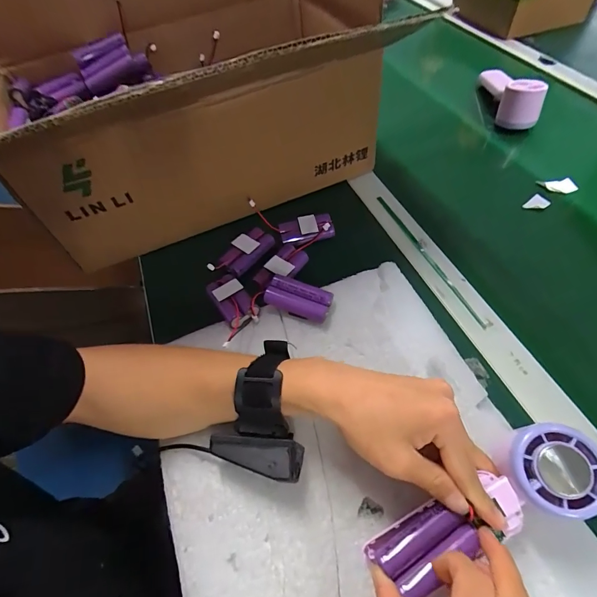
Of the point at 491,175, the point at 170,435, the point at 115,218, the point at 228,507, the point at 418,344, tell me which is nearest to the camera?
the point at 228,507

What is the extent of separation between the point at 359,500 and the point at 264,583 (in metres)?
0.088

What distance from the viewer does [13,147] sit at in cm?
31.6

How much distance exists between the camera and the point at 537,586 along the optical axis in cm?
24.4

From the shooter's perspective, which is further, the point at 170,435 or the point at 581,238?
the point at 581,238

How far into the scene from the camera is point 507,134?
0.591m

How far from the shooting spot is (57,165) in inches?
13.44

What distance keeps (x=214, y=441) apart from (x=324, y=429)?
9.1 centimetres

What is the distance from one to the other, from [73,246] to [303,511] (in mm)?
366

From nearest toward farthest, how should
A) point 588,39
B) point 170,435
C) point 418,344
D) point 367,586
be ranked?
1. point 367,586
2. point 170,435
3. point 418,344
4. point 588,39

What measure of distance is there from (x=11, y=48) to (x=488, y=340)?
2.643 ft

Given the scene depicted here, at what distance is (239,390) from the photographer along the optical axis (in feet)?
0.907

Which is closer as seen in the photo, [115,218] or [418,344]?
[418,344]

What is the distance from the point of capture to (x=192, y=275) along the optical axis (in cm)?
44.0

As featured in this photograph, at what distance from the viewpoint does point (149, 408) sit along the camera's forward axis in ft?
0.933

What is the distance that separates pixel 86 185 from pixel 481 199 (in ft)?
2.006

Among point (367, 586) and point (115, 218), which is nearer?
point (367, 586)

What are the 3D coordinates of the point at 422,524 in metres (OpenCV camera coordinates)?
(0.085, 0.154, 0.250)

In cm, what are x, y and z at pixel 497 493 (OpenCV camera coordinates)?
(13.7, 13.4, 25.1)

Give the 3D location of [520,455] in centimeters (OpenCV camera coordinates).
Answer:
(14.6, 10.3, 24.1)

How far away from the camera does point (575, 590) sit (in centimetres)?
24.1

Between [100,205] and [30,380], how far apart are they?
18.6 centimetres

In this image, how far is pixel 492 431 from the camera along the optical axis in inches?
12.06
